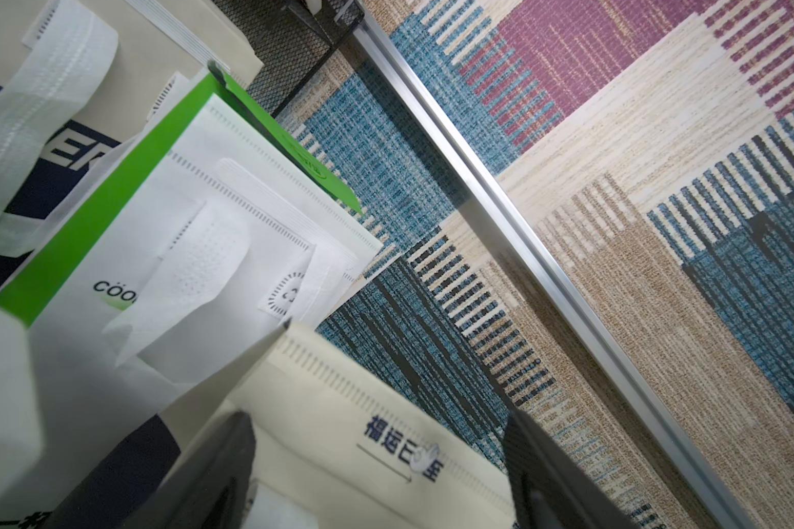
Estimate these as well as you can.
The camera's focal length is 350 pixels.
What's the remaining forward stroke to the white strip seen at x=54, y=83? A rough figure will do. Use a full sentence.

The forward offset of the white strip seen at x=54, y=83 from the gripper's fingertips along the approach axis is 102 millimeters.

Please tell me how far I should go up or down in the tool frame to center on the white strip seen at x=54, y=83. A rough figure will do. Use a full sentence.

The TCP, moving up or down in gripper coordinates to center on the white strip seen at x=54, y=83, needs to go 77 millimeters up.

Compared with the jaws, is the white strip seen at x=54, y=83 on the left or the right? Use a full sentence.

Relative to the gripper, the white strip seen at x=54, y=83 is on the left.

